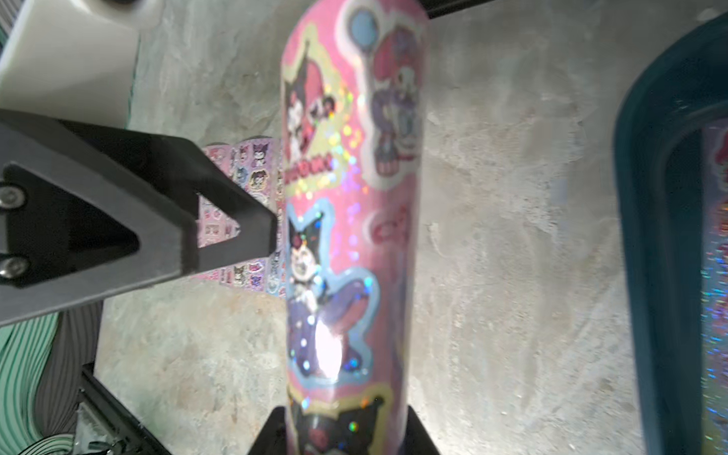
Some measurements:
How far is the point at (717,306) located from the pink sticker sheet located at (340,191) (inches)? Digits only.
8.9
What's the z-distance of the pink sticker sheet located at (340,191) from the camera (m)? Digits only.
0.063
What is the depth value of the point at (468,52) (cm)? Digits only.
27.2
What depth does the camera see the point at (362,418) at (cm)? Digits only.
6.4
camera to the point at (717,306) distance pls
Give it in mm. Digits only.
190
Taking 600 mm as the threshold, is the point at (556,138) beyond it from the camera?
No
